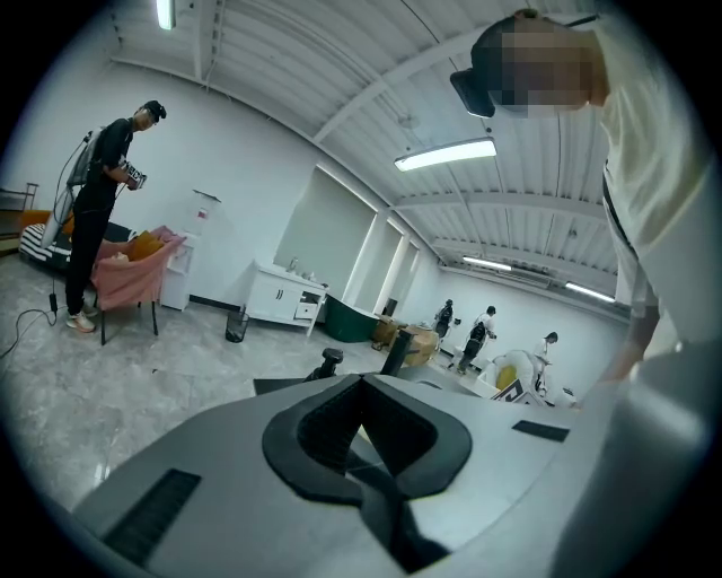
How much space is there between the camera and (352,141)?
2069mm

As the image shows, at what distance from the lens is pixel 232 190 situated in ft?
5.678

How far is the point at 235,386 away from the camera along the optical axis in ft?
3.269

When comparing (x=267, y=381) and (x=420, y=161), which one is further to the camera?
(x=420, y=161)

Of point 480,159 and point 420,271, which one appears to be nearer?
point 480,159

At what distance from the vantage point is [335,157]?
7.454 ft

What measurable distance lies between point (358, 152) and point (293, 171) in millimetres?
1050

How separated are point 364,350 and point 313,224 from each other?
2.312 m

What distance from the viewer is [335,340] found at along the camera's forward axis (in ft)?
9.100

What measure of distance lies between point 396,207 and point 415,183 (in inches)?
27.72

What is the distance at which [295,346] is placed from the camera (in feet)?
6.631

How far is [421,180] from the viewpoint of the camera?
240.5cm

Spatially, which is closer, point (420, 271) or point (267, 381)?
point (267, 381)

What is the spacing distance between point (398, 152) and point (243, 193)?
2.219m

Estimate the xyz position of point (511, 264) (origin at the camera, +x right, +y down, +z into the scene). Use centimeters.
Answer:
(371.7, -58.2, 340.8)

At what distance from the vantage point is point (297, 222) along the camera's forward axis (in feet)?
8.114

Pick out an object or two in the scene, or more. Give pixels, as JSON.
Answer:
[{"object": "person", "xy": [102, 215]}]

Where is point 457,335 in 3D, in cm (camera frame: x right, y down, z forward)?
(276.2, 138.9, 445.8)
